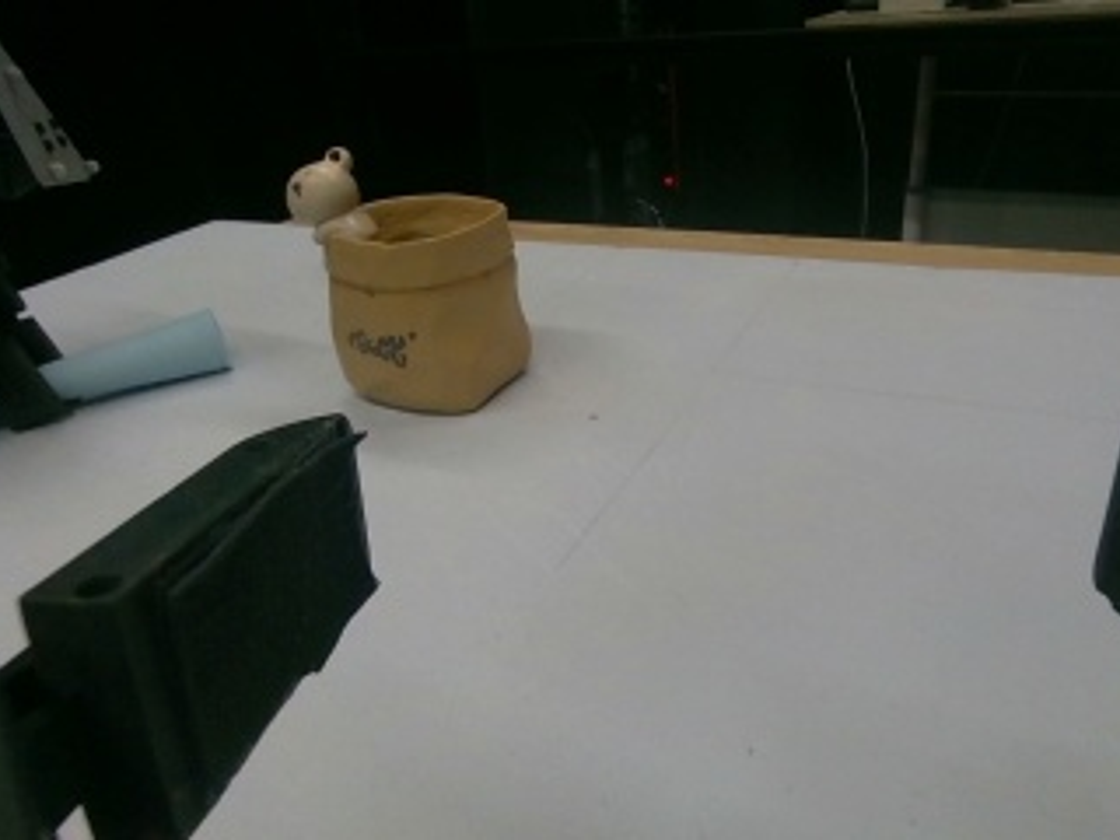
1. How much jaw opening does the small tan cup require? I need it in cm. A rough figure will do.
8
